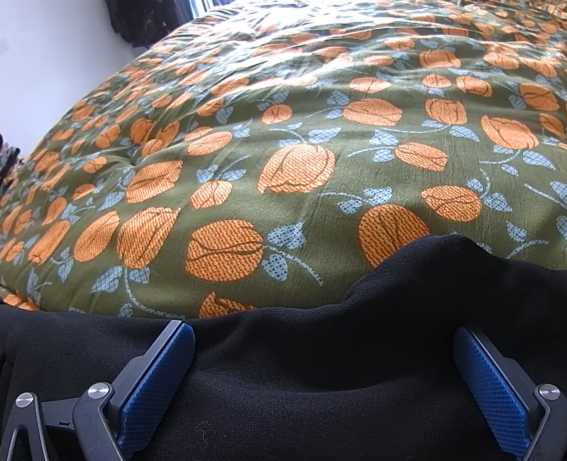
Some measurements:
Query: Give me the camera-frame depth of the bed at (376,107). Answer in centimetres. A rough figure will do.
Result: 22 centimetres.
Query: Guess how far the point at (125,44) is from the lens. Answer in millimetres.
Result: 1919 millimetres.
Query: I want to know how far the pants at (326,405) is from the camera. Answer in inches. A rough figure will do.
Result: 4 inches.
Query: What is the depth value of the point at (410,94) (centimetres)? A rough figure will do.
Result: 22 centimetres.
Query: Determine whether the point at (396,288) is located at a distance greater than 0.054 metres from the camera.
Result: Yep.
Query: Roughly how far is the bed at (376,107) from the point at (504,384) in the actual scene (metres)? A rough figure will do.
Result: 0.21 metres.
